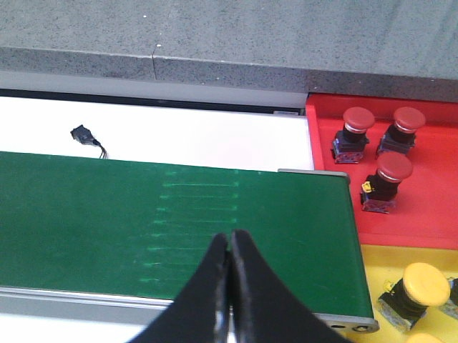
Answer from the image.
**The yellow button near x=426, y=286, left of the hand or right of it?**
right

**In the approach direction, what's the distance between the fingertips and the red tray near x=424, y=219?**
11.2 inches

**Tell me whether the yellow button near x=426, y=286 is above or below the gripper axis in the wrist view, and how far.**
5.2 inches down

**Which way, and how far, should the hand shift sideways to be centered on the small black connector?**
8.2 inches left

**If I'm looking through this camera, how far away is the yellow button near x=426, y=286?**
11.9 inches

